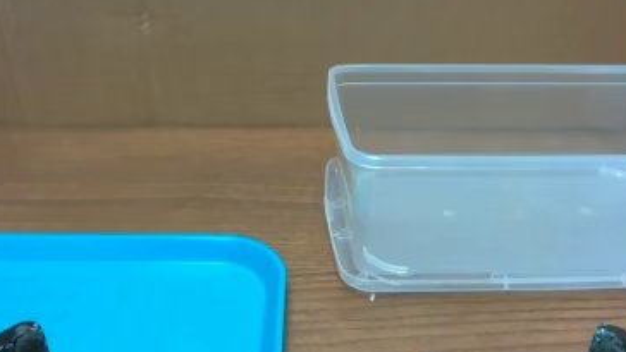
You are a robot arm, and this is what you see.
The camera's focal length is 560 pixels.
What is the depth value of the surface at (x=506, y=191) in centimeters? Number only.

35.4

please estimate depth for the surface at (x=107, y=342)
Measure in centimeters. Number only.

34.5

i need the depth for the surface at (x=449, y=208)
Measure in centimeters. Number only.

36.1

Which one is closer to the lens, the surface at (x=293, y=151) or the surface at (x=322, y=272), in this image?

surface at (x=322, y=272)

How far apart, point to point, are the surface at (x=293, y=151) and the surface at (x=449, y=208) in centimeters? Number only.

25.1

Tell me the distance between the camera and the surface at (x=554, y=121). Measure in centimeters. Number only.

51.9

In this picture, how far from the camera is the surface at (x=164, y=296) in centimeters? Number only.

38.2

